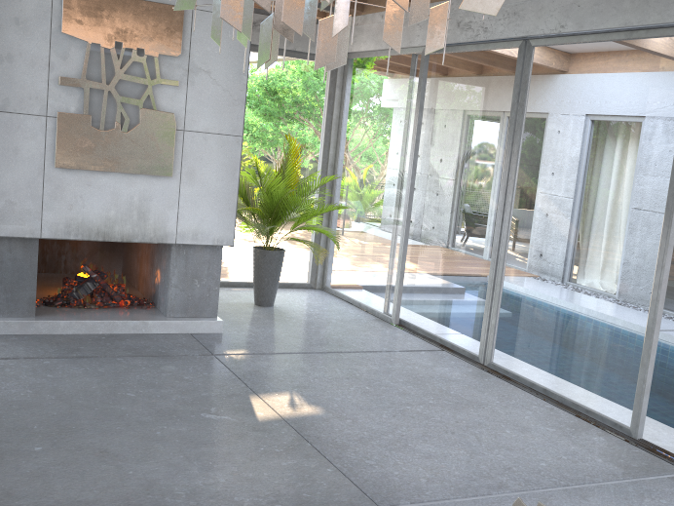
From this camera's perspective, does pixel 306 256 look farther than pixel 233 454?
Yes

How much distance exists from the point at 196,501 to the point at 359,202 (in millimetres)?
5647

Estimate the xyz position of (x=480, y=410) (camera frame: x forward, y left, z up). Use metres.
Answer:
(6.05, -1.02, -1.12)

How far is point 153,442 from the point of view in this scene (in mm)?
4878

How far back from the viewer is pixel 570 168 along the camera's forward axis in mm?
6462

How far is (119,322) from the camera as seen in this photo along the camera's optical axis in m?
7.21

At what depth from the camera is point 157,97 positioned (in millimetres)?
7043

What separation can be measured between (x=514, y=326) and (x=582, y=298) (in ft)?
2.79

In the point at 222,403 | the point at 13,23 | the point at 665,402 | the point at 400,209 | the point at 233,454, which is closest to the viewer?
the point at 233,454

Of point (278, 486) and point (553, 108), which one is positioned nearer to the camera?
point (278, 486)

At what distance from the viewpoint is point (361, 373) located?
6.72 m

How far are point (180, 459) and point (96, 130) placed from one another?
3.18m

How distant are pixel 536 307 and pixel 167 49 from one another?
3573 millimetres

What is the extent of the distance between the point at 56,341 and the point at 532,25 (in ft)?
14.6

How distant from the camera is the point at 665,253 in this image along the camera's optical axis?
5.56 m

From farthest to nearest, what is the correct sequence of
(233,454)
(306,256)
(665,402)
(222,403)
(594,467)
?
(306,256) → (665,402) → (222,403) → (594,467) → (233,454)

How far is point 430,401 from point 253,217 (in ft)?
14.0

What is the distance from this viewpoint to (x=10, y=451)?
4555mm

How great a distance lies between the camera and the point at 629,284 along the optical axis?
19.2 ft

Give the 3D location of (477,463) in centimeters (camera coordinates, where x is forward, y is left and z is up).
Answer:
(501, -83, -124)

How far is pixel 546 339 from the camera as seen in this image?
6625 millimetres

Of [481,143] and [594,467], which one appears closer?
[594,467]

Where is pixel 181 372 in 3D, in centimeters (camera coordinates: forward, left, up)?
(628, 112, -87)
